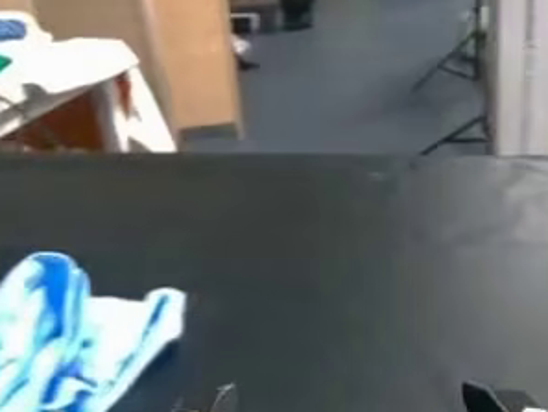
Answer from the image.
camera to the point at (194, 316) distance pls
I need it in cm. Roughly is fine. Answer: 40 centimeters
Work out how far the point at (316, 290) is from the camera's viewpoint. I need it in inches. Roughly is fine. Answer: 16 inches
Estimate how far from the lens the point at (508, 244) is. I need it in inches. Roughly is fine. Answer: 17 inches
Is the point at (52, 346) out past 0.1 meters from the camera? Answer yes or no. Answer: yes
